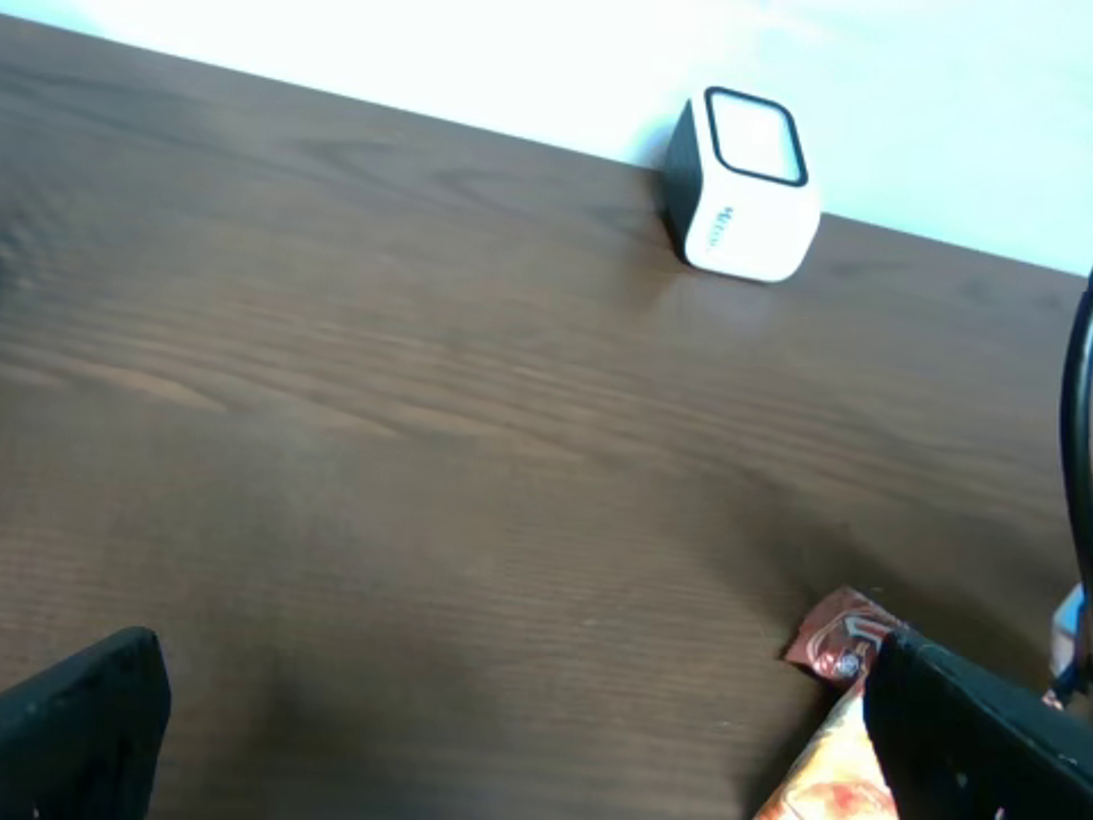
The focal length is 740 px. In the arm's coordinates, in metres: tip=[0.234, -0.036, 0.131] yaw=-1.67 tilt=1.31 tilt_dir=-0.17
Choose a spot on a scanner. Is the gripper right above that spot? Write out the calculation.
Scanner: pixel (745, 183)
Where the gripper would land: below the picture
Gap right in the picture ≈ 0.176 m
Gap up in the picture ≈ 0.404 m
Picture right, in the arm's axes = (cos(yaw), sin(yaw)) = (cos(-1.67), sin(-1.67)) = (-0.099, -0.995)
Picture up, in the arm's axes = (-sin(yaw), cos(yaw)) = (0.995, -0.099)
Move = gap right × picture right + gap up × picture up = 0.176 × (-0.099, -0.995) + 0.404 × (0.995, -0.099) = (0.385, -0.215) m
Target = tip + move = (0.234, -0.036) + (0.385, -0.215) = (0.619, -0.251) m
Length of the move = √(0.385² + (-0.215)²) = 0.441 m
Lined up (within 0.02 m)? 0.441 ≥ 0.02, so no
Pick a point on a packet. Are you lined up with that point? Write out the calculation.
Packet: pixel (841, 657)
Where the gripper would land: below the picture
Gap right in the picture ≈ 0.170 m
Gap up in the picture ≈ 0.101 m
Picture right, in the arm's axes = (cos(yaw), sin(yaw)) = (cos(-1.67), sin(-1.67)) = (-0.099, -0.995)
Picture up, in the arm's axes = (-sin(yaw), cos(yaw)) = (0.995, -0.099)
Move = gap right × picture right + gap up × picture up = 0.170 × (-0.099, -0.995) + 0.101 × (0.995, -0.099) = (0.084, -0.179) m
Target = tip + move = (0.234, -0.036) + (0.084, -0.179) = (0.318, -0.215) m
Length of the move = √(0.084² + (-0.179)²) = 0.198 m
Lined up (within 0.02 m)? 0.198 ≥ 0.02, so no
